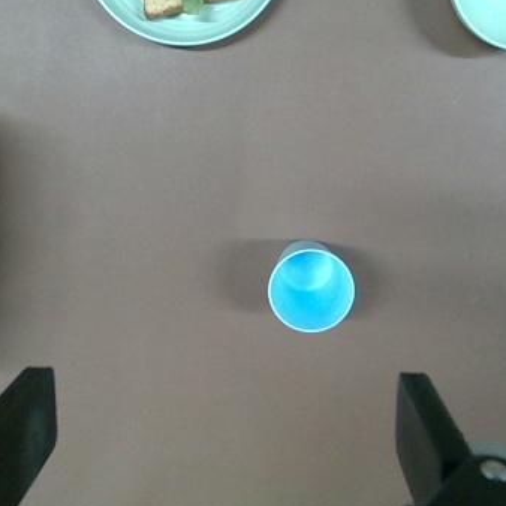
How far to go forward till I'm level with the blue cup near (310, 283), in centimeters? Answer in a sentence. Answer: In the pointing direction, the distance still to close between the jaws and the blue cup near (310, 283) is 42.3 cm.
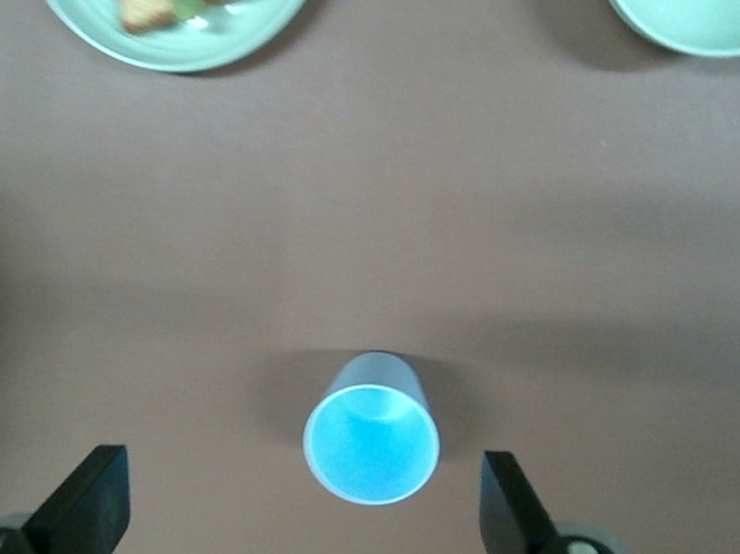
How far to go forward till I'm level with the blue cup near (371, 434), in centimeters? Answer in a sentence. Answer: In the pointing direction, the distance still to close between the jaws and the blue cup near (371, 434) is 24.3 cm.
